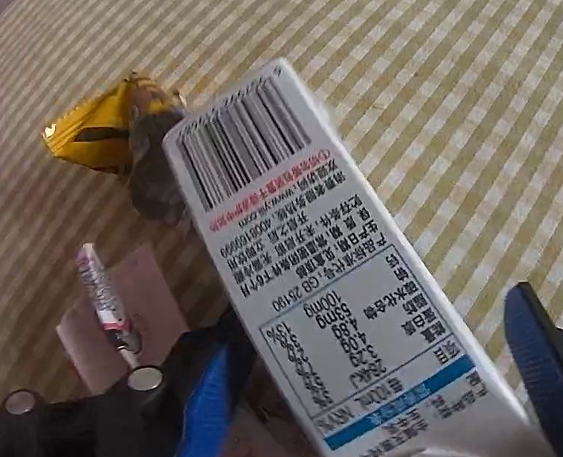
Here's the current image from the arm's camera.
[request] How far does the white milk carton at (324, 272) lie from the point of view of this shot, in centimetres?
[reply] 8.9 centimetres
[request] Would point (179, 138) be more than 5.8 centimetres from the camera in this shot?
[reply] yes
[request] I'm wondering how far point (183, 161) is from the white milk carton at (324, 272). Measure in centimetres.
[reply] 4.4 centimetres
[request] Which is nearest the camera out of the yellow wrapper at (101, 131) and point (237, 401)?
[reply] point (237, 401)
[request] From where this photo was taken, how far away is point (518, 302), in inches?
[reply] 3.7 inches
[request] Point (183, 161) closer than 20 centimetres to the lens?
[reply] yes
